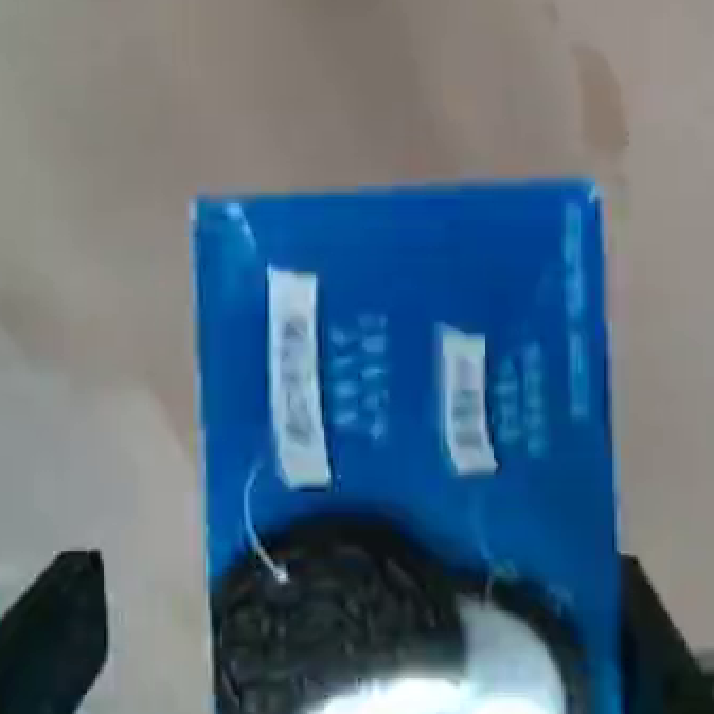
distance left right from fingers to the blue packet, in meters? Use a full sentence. In the left-right direction, the blue packet is displaced from the claw by 0.012 m right.
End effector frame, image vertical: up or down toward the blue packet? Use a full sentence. In my own camera frame, to point at the blue packet I have to go up.
